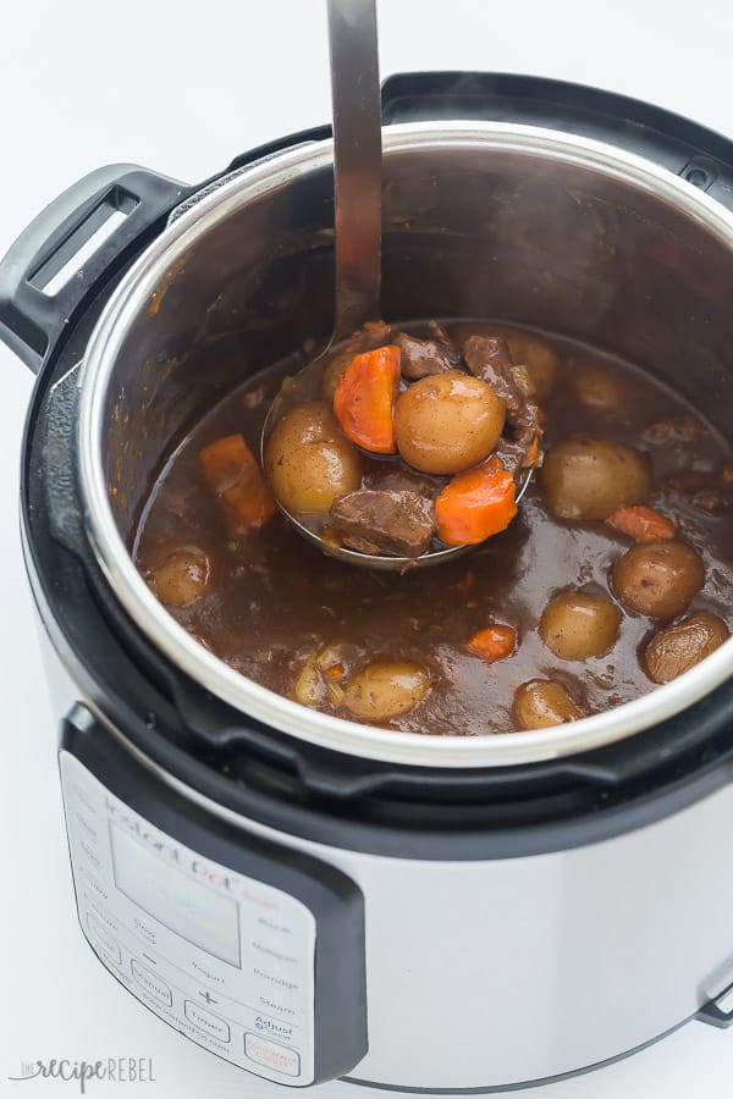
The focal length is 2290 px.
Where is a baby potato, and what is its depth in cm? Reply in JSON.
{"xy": [310, 459], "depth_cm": 87.9}
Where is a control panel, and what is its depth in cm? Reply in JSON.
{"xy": [192, 934], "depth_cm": 75.9}
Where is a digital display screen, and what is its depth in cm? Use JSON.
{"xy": [176, 898], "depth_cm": 74.6}
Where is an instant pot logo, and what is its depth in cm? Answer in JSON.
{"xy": [183, 857], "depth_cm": 72.3}
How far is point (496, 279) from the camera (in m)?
0.95
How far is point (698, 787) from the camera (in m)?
0.71
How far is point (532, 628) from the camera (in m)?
0.87
